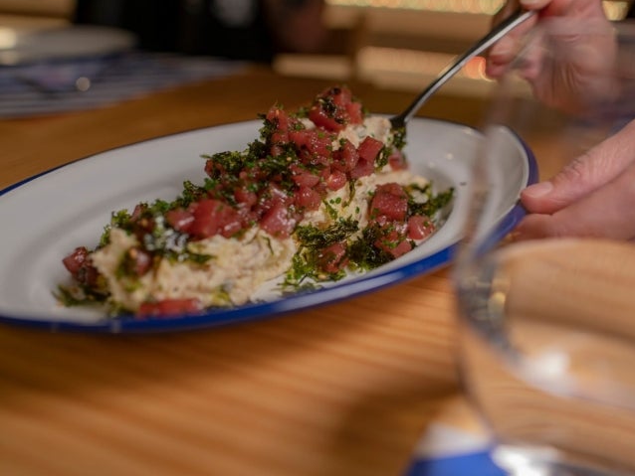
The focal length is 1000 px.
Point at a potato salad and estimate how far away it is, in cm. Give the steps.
Position in the image: (265, 218)
Edges: (59, 295), (405, 164)
Size in pixels = √((405 − 59)² + (295 − 164)²) = 370 px
Actual size ≈ 16.7 cm
Distance = focal length × actual size ÷ size in pixels = 1000 × 16.7 ÷ 370 = 45.1 cm
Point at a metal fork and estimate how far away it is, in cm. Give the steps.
Position in the image: (460, 63)
Edges: (391, 125), (534, 11)
Size in pixels = √((534 − 391)² + (125 − 11)²) = 183 px
Actual size ≈ 10.4 cm
Distance = focal length × actual size ÷ size in pixels = 1000 × 10.4 ÷ 183 = 56.8 cm
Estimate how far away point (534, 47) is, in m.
0.366
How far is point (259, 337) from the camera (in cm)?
39.2
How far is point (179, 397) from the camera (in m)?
0.361
